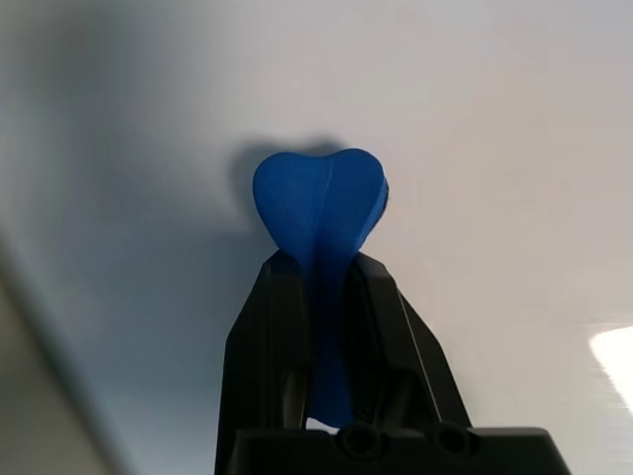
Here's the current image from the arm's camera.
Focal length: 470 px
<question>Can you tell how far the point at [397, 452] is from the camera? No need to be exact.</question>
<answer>roughly 7 centimetres</answer>
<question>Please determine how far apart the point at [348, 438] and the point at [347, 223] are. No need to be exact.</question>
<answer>roughly 7 centimetres</answer>
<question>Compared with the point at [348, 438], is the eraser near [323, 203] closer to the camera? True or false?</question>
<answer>false</answer>
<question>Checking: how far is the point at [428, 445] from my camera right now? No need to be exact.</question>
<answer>roughly 7 centimetres</answer>
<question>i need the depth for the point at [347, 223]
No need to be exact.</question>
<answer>roughly 13 centimetres</answer>
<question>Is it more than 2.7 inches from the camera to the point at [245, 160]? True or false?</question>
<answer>true</answer>
